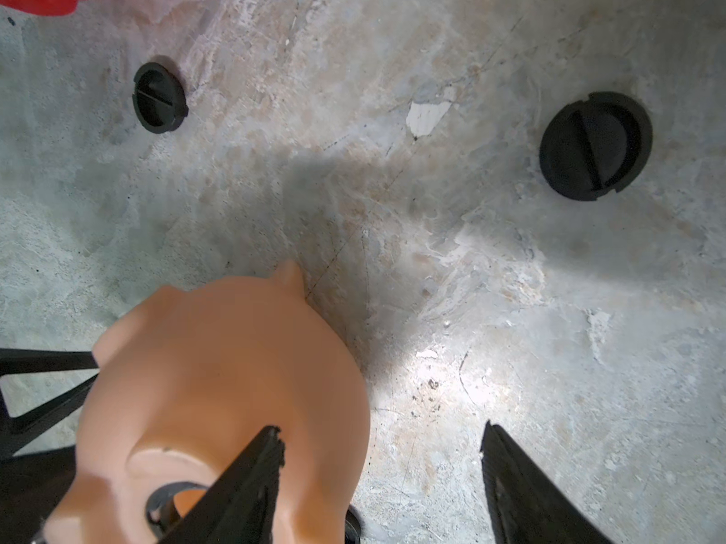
Find the distance between the point at (252, 231) and the point at (447, 145). I need it in mm. 121 millimetres
Can you tell how far the point at (689, 104) is from the camera in mm? 112 millimetres
What depth would a depth sensor at the camera report for the point at (409, 259) in mm? 160 millimetres
Please report the distance between the lens and the point at (585, 243). I need it in mm. 133 millimetres
is the point at (576, 499) further away than 80 millimetres from cam
Answer yes or no. Yes
